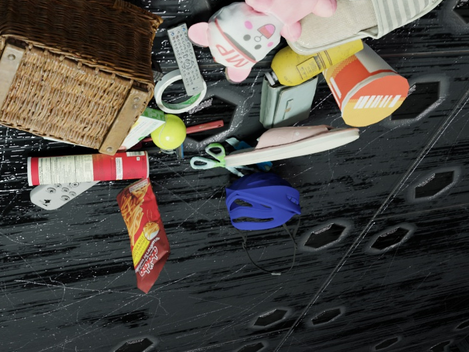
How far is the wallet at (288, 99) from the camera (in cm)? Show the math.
Edges: (261, 93), (315, 93)
Actual span across the line of sight ≈ 10.4 cm
Span in pixels = 315 − 261 = 54 px
Focal length ≈ 570 px
Distance = focal length × actual span ÷ span in pixels = 570 × 10.4 ÷ 54 = 109.8 cm
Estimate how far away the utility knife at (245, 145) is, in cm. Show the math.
Edges: (228, 138), (270, 169)
Actual span across the line of sight ≈ 11.1 cm
Span in pixels = √((270 − 228)² + (169 − 138)²) = 52 px
Distance = focal length × actual span ÷ span in pixels = 570 × 11.1 ÷ 52 = 121.7 cm
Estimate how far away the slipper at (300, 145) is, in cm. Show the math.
Edges: (225, 162), (359, 133)
Actual span across the line of sight ≈ 26.9 cm
Span in pixels = √((359 − 225)² + (162 − 133)²) = 137 px
Distance = focal length × actual span ÷ span in pixels = 570 × 26.9 ÷ 137 = 111.9 cm
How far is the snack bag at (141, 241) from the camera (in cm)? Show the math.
Edges: (133, 183), (155, 281)
Actual span across the line of sight ≈ 20.1 cm
Span in pixels = √((155 − 133)² + (281 − 183)²) = 100 px
Distance = focal length × actual span ÷ span in pixels = 570 × 20.1 ÷ 100 = 114.6 cm
